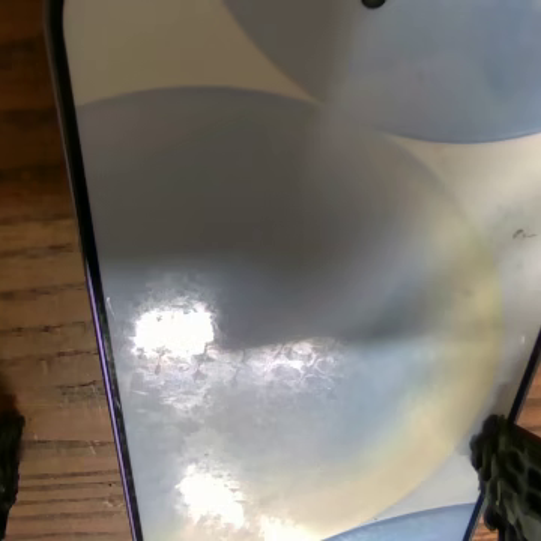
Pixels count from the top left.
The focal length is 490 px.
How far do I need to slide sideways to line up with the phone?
1.3cm right
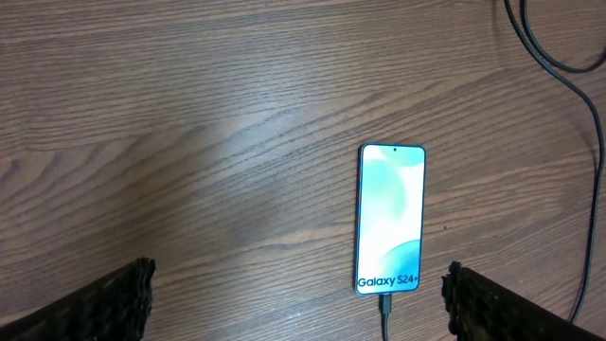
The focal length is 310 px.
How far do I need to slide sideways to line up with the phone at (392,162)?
9.3cm right
